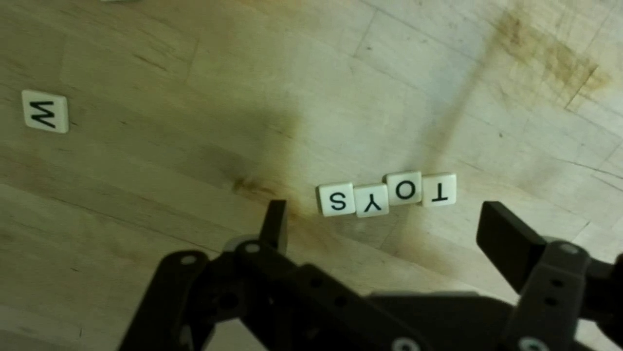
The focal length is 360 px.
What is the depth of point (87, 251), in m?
0.22
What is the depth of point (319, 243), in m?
0.22
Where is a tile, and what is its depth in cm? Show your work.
Position in the image: (371, 194)
Endpoints: (355, 202), (388, 198)
Size in the image = √((388 − 355)² + (202 − 198)²) = 33 px
True size ≈ 1.8 cm
Depth = focal length × true size ÷ size in the image = 360 × 1.8 ÷ 33 = 19.6 cm
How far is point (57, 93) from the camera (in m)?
0.18
